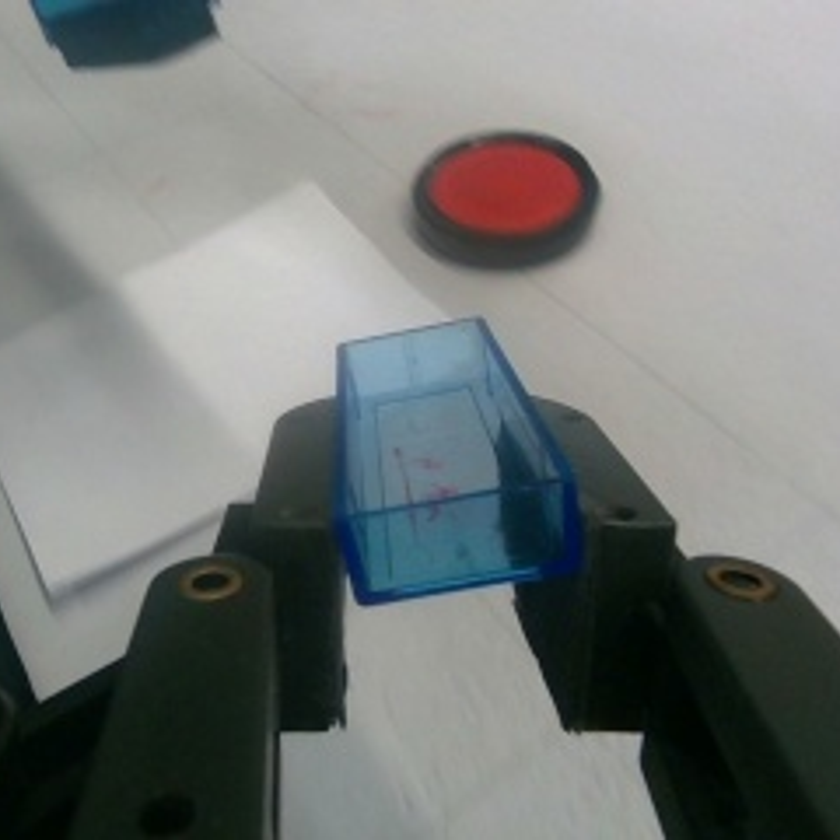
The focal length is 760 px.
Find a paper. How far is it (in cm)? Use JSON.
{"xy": [131, 397], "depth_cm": 25.0}
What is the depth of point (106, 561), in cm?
21.3
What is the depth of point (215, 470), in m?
0.23
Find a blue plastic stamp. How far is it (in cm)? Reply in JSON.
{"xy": [414, 516], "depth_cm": 7.6}
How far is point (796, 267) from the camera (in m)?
0.26
